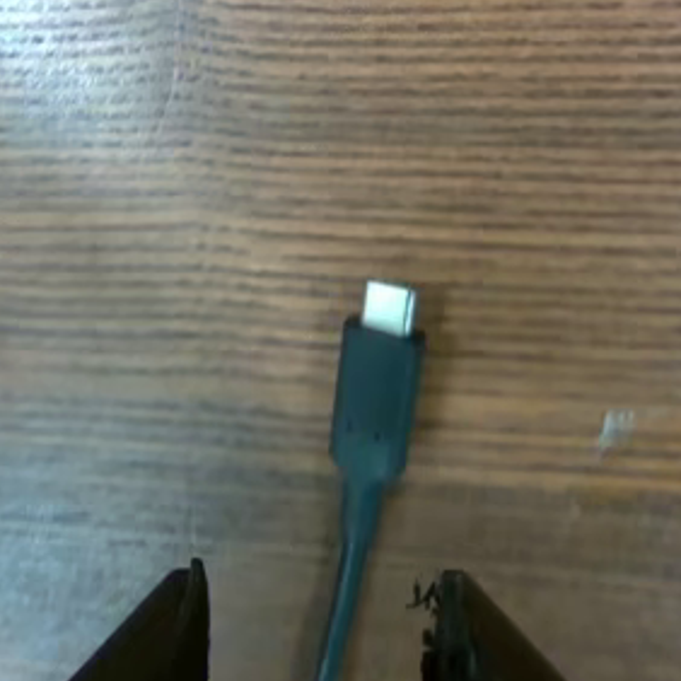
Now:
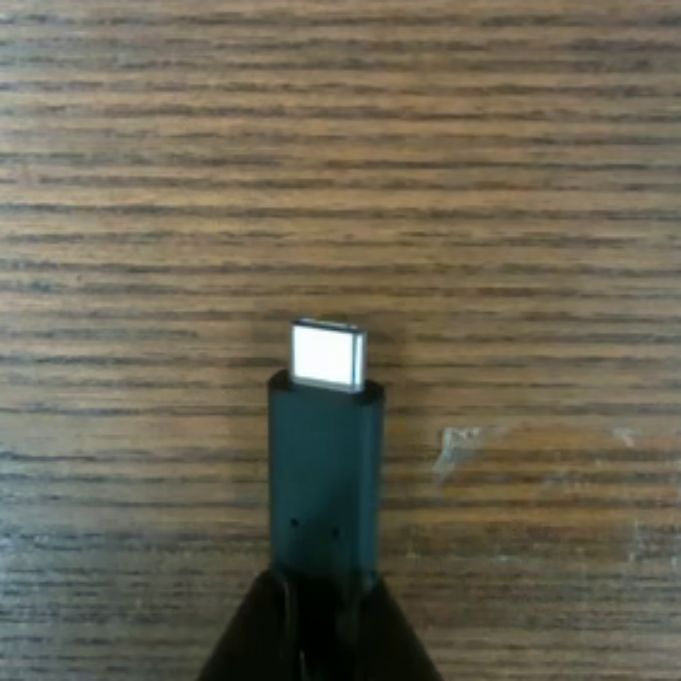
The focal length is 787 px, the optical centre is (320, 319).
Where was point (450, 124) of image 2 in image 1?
[623, 185]
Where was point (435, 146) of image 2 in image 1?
[611, 200]
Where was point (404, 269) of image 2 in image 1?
[582, 289]
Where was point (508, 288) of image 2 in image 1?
[661, 307]
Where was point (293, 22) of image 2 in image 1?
[511, 112]
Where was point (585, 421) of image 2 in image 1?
out of view
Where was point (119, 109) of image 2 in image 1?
[382, 170]
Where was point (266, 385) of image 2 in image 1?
moved
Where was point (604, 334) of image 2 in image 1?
out of view
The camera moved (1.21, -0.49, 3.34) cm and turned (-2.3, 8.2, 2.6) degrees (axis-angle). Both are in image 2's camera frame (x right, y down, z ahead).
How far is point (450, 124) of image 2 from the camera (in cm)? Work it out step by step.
In image 1: (623, 185)
Lens distortion: small
Corrected for the turn = (623, 185) rotated by (2.3, -8.2, -2.6) degrees = (495, 148)
Parallax in x = 495 - 450 = 45 px
Pixels from centre = 495 - 320 = 175 px
Depth = (focal length × move right - pixels from centre × move ahead) / parallax = (787 × 1.21 - 175 × 3.34) / 45 = (952.27 - 584.5) / 45 = 367.77 / 45 = 8.2 cm
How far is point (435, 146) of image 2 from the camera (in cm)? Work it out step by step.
In image 1: (611, 200)
Lens distortion: small
Corrected for the turn = (611, 200) rotated by (2.3, -8.2, -2.6) degrees = (484, 163)
Parallax in x = 484 - 435 = 49 px
Pixels from centre = 484 - 320 = 164 px
Depth = (focal length × move right - pixels from centre × move ahead) / parallax = (787 × 1.21 - 164 × 3.34) / 49 = (952.27 - 547.76) / 49 = 404.51 / 49 = 8.3 cm
